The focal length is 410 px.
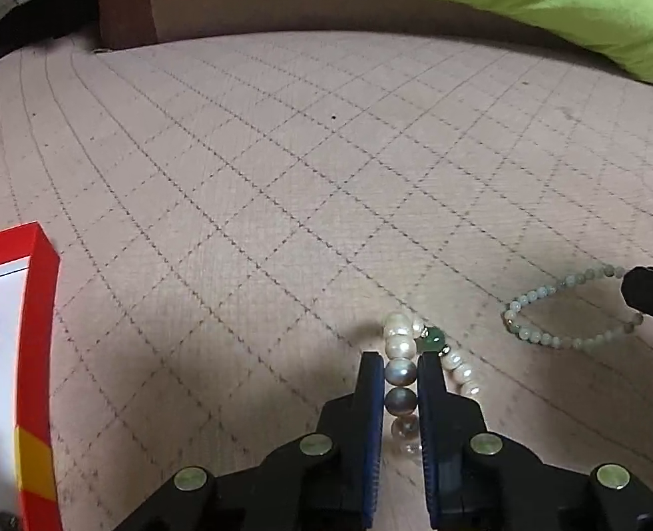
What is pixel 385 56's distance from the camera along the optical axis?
13.41 inches

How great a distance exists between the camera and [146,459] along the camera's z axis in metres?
0.150

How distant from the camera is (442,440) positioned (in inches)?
3.06

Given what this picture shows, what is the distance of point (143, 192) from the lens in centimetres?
23.8

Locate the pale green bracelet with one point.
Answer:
(546, 314)

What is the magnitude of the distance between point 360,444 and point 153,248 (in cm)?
17.3

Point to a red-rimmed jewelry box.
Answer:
(33,347)

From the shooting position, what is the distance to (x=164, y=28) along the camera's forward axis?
396 millimetres

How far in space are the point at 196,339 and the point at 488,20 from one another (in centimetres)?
42.5

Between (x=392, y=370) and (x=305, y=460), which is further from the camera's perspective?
(x=392, y=370)

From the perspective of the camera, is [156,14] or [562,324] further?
[156,14]

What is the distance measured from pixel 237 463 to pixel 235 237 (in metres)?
0.116

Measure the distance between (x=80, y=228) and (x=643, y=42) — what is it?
1.804ft

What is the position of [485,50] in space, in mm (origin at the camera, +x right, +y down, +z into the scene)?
(158, -227, 364)

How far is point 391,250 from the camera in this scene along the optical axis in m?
0.213

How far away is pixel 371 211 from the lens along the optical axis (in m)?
0.228

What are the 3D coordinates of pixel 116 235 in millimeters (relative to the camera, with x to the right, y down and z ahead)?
(-125, -17, 219)

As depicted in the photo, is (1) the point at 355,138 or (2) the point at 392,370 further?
(1) the point at 355,138

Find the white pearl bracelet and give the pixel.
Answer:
[399,344]

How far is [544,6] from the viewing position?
30.0cm
